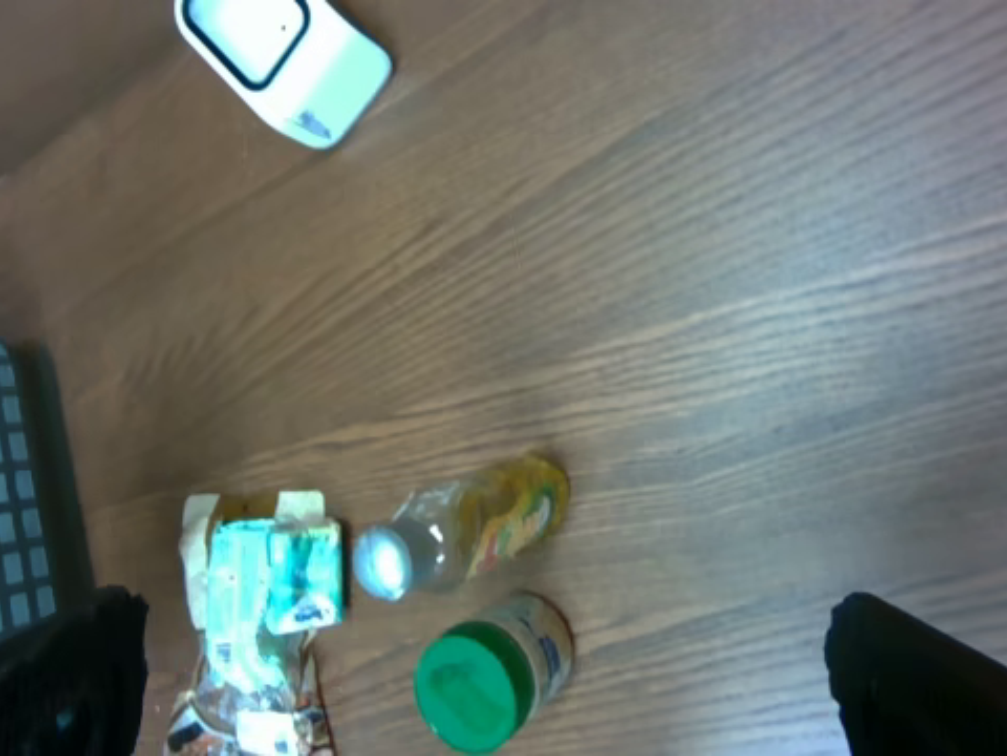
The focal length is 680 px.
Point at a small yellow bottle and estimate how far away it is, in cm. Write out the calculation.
Location: (470, 521)
Edge pixels: (448, 483), (477, 575)
Apparent size = √((477 - 448)² + (575 - 483)²) = 96 px
Physical size ≈ 4.9 cm
Distance = focal length · physical size / apparent size = 680 · 4.9 / 96 = 34.7 cm
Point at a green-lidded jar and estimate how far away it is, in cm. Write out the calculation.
Location: (494, 670)
Edge pixels: (453, 627), (535, 713)
Apparent size = √((535 - 453)² + (713 - 627)²) = 119 px
Physical size ≈ 6.5 cm
Distance = focal length · physical size / apparent size = 680 · 6.5 / 119 = 37.1 cm
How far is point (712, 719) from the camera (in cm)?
39.0
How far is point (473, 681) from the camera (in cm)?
36.7
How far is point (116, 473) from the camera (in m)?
0.645
